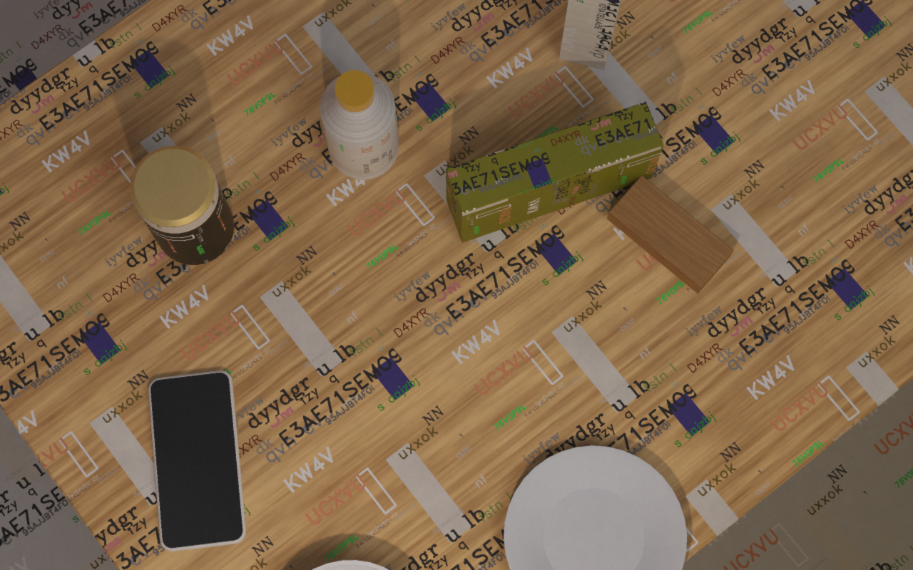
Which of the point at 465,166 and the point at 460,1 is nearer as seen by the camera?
the point at 465,166

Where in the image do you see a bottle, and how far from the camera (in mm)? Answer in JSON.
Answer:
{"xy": [360, 125], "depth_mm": 1311}

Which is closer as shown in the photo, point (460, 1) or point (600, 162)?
point (600, 162)

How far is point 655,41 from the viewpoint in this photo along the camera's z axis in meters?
1.447

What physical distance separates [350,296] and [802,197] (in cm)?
39.0

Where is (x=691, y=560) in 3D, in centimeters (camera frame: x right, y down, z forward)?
(30.6, 35.9, 217.6)

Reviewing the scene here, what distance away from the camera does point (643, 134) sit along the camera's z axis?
1.335 metres

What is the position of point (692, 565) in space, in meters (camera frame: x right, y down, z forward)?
(0.307, 0.365, 2.175)

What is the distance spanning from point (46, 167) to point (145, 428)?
9.57 inches

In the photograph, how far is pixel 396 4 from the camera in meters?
1.455

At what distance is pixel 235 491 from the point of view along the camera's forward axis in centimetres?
134.1

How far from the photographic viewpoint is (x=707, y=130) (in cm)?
142.7

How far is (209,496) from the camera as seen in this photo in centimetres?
134.0

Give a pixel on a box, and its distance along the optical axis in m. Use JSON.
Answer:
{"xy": [553, 172], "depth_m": 1.327}

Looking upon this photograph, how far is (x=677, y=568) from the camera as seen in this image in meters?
1.315

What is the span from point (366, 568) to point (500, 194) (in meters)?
0.311

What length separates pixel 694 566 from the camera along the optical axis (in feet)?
7.134

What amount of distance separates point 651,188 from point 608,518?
275 millimetres
